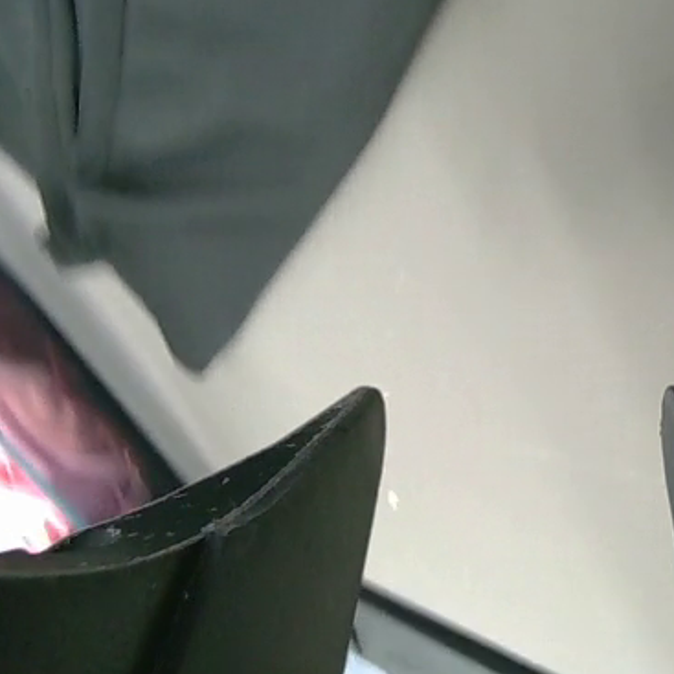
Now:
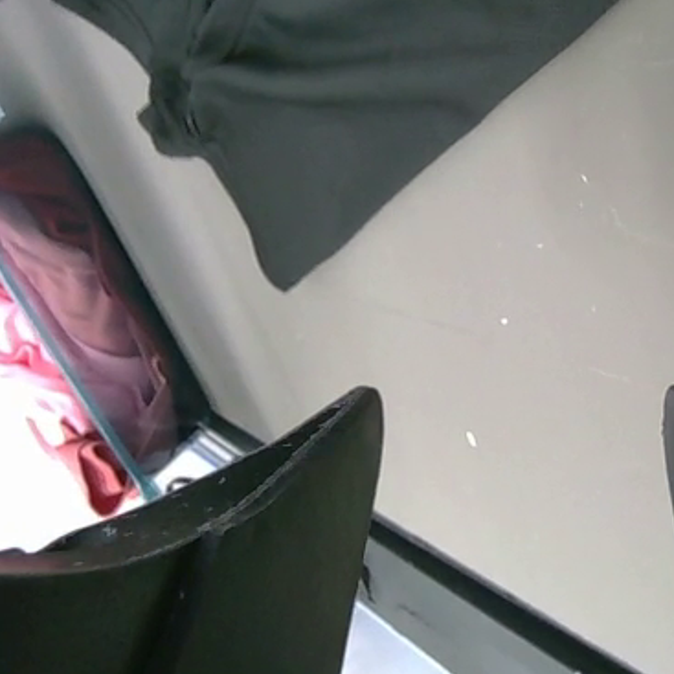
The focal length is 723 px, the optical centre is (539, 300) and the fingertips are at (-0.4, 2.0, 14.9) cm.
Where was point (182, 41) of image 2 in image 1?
[63, 169]
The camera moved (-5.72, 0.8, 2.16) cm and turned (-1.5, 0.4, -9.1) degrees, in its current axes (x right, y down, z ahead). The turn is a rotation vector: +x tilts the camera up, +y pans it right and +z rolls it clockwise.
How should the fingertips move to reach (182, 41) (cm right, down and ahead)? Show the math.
In image 1: (63, 169)
Lens distortion: small
Without the rotation = (63, 169) rotated by (1.5, -0.4, 9.1) degrees = (81, 74)
Shift in x = 81 - 182 = -101 px
Pixels from centre = 81 - 539 = -458 px
Depth = (focal length × move right - pixels from centre × move ahead) / shift = (723 × (-5.72) - (-458) × 2.16) / (-101) = (-4135.56 - (-989.28)) / (-101) = -3146.28 / (-101) = 31.2 cm
Right of the camera ≈ -15.6 cm
Down from the camera ≈ -11.3 cm
From the fingertips = (right, down, depth) - fingertips = (-15.6, -11.3, 31.2) - (-0.4, 2.0, 14.9) = (-15.2, -13.3, 16.3) cm
Between the fingers? no
